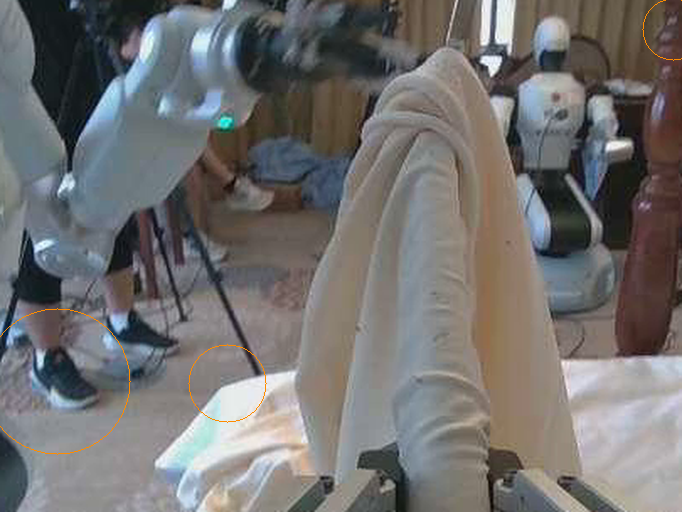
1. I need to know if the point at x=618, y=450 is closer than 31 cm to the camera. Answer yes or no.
No.
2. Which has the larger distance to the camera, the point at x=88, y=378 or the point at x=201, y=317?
The point at x=201, y=317.
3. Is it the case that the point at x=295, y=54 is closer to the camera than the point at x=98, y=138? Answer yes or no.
Yes.
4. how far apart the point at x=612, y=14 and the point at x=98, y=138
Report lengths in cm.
Approx. 519 cm.
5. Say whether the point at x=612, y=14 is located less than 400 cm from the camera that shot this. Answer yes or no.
No.
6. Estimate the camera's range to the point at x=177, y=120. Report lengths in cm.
Approx. 66 cm.
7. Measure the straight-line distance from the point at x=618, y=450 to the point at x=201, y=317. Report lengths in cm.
Approx. 212 cm.
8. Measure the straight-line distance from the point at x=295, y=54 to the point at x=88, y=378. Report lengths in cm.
Approx. 194 cm.
